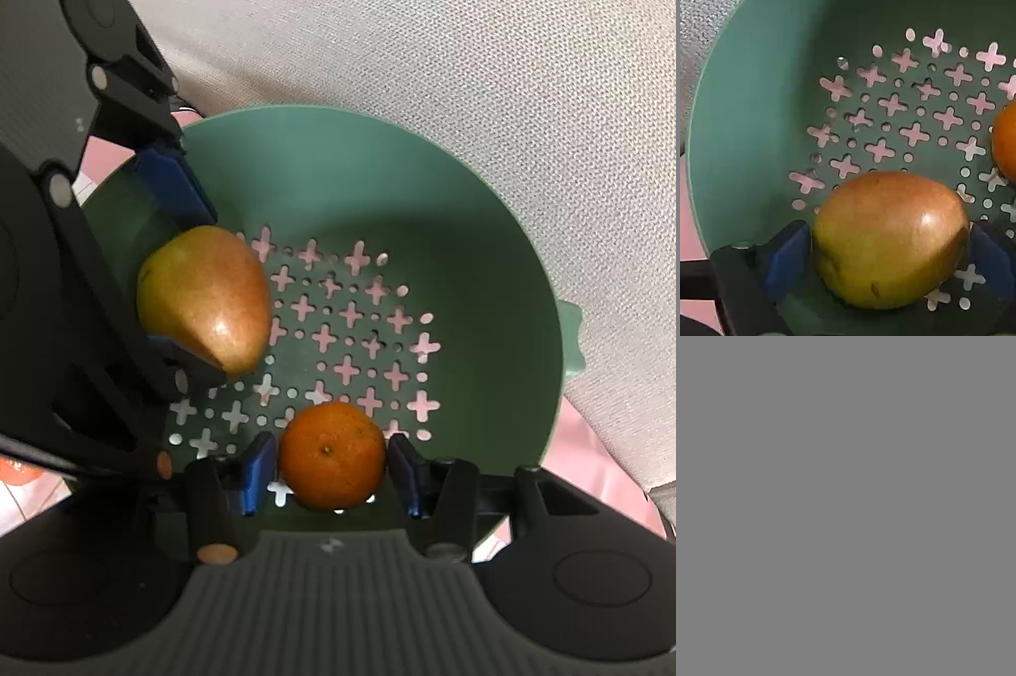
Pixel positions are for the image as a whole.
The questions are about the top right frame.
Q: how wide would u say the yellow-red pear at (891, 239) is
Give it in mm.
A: 55 mm
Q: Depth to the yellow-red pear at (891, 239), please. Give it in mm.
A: 122 mm
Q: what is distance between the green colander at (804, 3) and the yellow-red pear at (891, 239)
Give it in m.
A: 0.115 m
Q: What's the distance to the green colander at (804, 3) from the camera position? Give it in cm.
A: 17.4 cm
